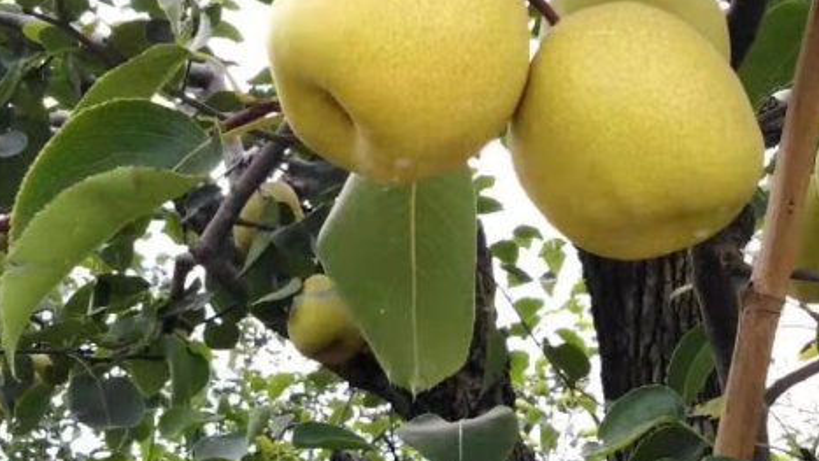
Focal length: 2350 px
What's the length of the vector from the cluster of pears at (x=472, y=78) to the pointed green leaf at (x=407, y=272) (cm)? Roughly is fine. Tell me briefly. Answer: Around 14 cm, point to point.
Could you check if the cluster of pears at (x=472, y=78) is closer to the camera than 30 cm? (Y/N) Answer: N
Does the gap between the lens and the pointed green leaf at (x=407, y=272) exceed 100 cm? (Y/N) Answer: N
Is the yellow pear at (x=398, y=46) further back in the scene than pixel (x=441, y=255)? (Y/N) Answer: N
